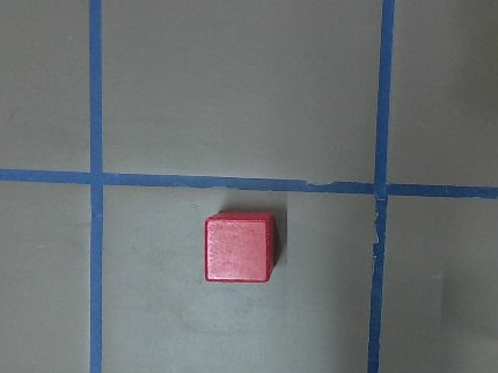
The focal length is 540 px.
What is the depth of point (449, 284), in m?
0.47
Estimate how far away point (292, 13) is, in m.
0.44
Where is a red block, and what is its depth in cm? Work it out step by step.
Pixel: (241, 238)
Edges: (205, 247), (273, 247)
Apparent size = 273 - 205 = 68 px
Physical size: about 5.2 cm
Distance from the camera = focal length * physical size / apparent size = 540 * 5.2 / 68 = 41.3 cm
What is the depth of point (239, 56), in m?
0.45
